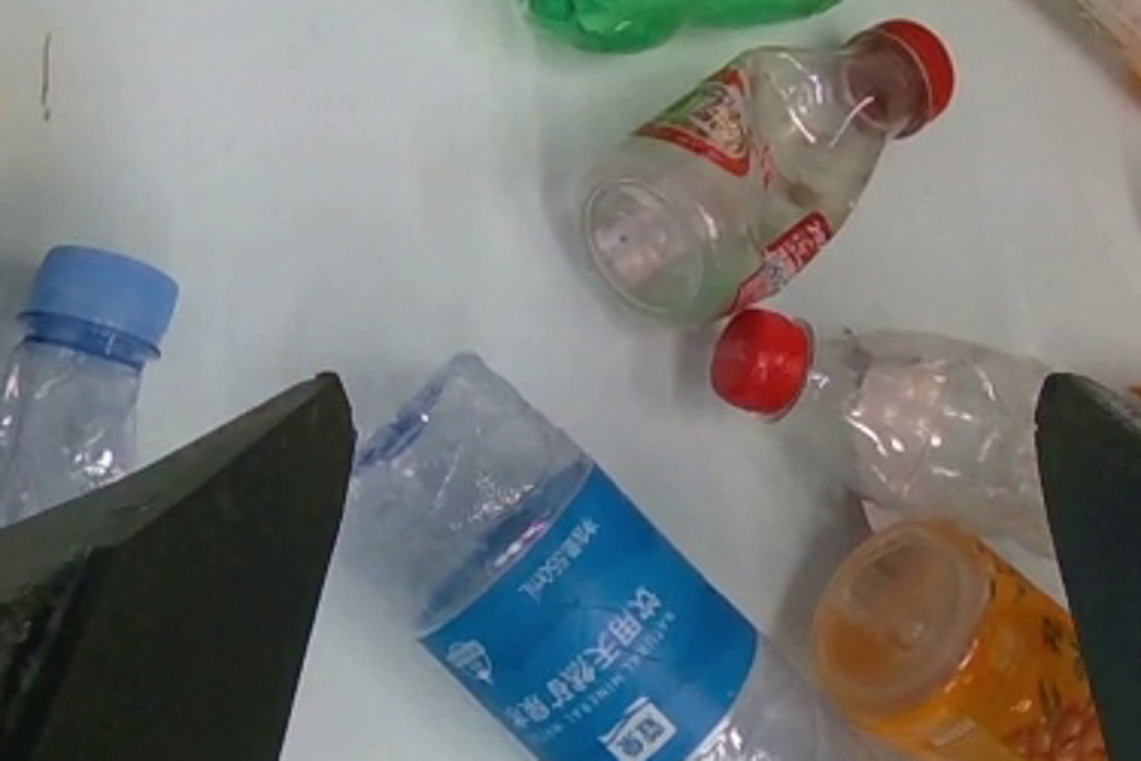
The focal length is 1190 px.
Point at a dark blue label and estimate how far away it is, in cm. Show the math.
Position in the image: (602, 647)
Opposite edges: (517, 562), (696, 744)
Apparent size = √((696 - 517)² + (744 - 562)²) = 255 px
True size ≈ 6.2 cm
Distance from the camera = focal length · true size / apparent size = 1190 · 6.2 / 255 = 28.9 cm
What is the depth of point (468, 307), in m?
0.35
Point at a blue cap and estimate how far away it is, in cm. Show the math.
Position in the image: (95, 286)
Opposite edges: (94, 327), (114, 257)
Apparent size = √((114 - 94)² + (327 - 257)²) = 73 px
True size ≈ 1.7 cm
Distance from the camera = focal length · true size / apparent size = 1190 · 1.7 / 73 = 27.7 cm
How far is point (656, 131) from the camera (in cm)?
34.0
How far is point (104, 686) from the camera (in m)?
0.09
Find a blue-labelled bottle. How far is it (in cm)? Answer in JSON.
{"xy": [541, 586], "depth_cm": 27.8}
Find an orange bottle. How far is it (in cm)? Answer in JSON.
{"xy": [945, 656], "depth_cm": 31.6}
